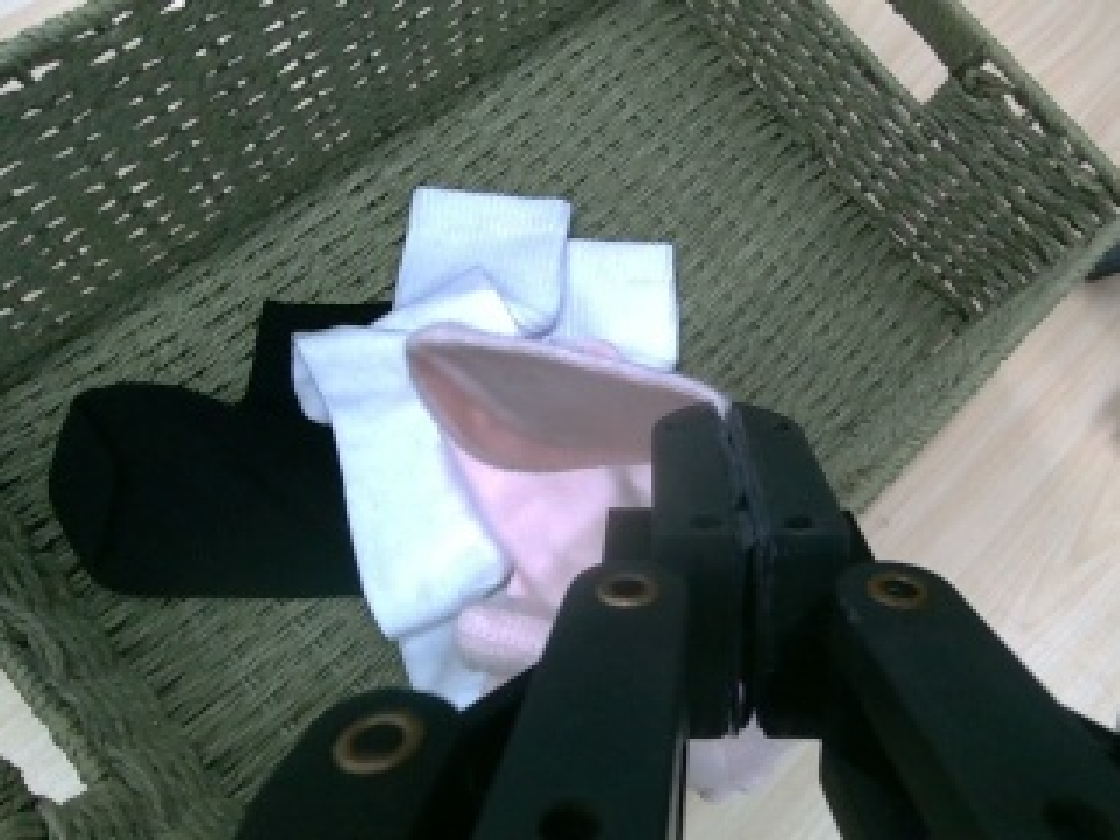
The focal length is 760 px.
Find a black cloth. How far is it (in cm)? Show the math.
Pixel: (197, 481)
Edge pixels: (58, 444), (334, 453)
Apparent size = √((334 − 58)² + (453 − 444)²) = 276 px
Real size ≈ 9.7 cm
Distance from the camera = focal length × real size ÷ apparent size = 760 × 9.7 ÷ 276 = 26.7 cm
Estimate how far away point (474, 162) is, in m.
0.350
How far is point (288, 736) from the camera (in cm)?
28.2
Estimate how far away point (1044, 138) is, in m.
0.281
